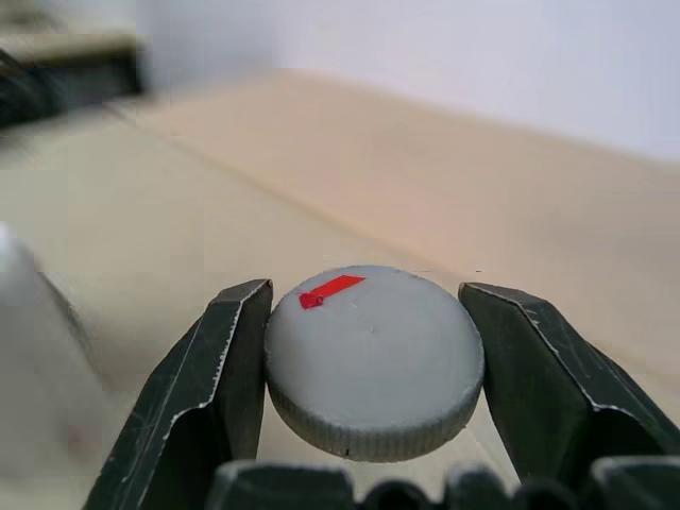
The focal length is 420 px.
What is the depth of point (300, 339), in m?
0.087
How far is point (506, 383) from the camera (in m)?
0.079
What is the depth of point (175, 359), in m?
0.065
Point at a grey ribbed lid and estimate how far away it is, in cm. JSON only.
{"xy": [372, 361], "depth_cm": 8.1}
